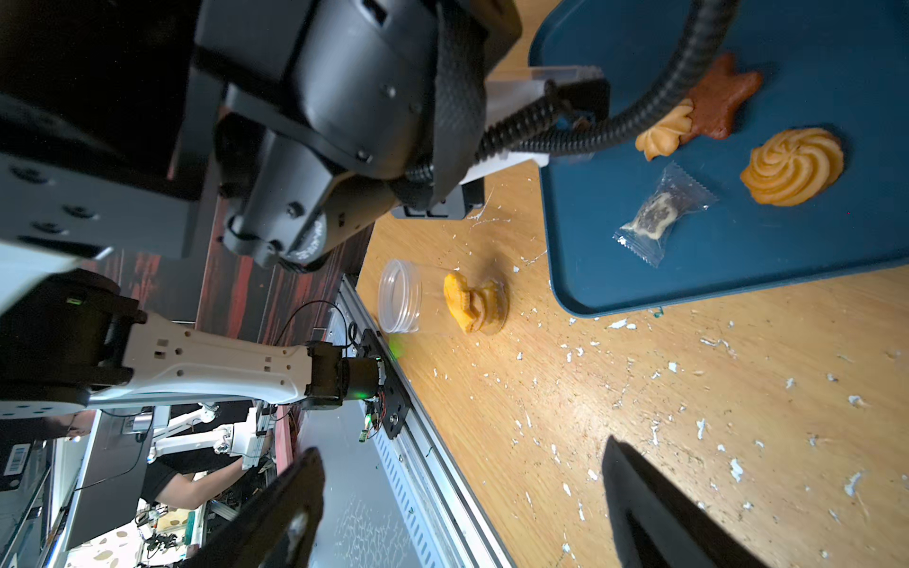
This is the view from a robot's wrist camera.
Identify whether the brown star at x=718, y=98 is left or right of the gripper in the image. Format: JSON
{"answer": "right"}
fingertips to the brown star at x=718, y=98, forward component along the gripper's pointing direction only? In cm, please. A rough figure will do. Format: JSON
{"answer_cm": 17}
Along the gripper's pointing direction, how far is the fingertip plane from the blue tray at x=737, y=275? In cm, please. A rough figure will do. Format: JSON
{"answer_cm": 12}
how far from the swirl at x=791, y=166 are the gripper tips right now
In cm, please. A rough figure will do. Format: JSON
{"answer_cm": 23}
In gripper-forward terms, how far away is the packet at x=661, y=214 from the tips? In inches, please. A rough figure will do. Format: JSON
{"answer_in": 6}
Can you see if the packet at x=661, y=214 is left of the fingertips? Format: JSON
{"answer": false}
